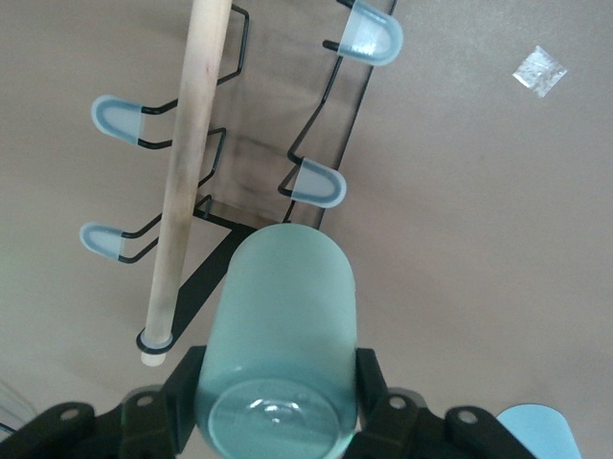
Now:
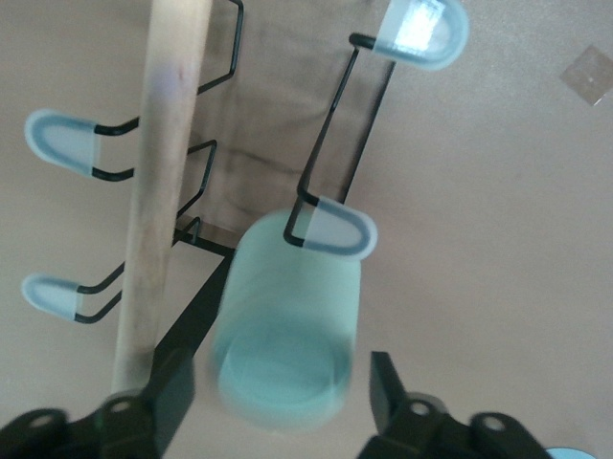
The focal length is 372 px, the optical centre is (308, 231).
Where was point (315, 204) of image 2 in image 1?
[300, 163]
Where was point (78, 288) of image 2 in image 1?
[122, 233]
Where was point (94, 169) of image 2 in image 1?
[139, 140]
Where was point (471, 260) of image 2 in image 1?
[445, 232]
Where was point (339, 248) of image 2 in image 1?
[319, 197]
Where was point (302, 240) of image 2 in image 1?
[290, 191]
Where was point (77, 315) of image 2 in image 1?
[120, 256]
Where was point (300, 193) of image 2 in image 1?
[289, 156]
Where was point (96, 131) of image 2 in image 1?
[142, 111]
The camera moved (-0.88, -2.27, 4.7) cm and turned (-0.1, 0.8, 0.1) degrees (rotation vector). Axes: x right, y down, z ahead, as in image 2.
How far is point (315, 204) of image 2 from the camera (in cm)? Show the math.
Match in image 1: (300, 163)
Lens distortion: small
With the camera's turn undone = (300, 163) rotated by (0.1, -0.8, -0.1) degrees = (295, 162)
Parallax in y = 162 - 204 = -42 px
Pixels from centre = 162 - 231 = -69 px
Depth = (focal length × move down - pixels from centre × move ahead) / parallax = (372 × (-2.27) - (-69) × 4.7) / (-42) = (-844.44 - (-324.3)) / (-42) = -520.14 / (-42) = 12.4 cm
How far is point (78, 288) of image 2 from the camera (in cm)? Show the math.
Match in image 1: (122, 233)
Lens distortion: small
With the camera's turn undone = (122, 233) rotated by (0.1, -0.8, -0.1) degrees = (115, 233)
Parallax in y = 233 - 288 = -55 px
Pixels from centre = 233 - 231 = 2 px
Depth = (focal length × move down - pixels from centre × move ahead) / parallax = (372 × (-2.27) - 2 × 4.7) / (-55) = (-844.44 - 9.4) / (-55) = -853.84 / (-55) = 15.5 cm
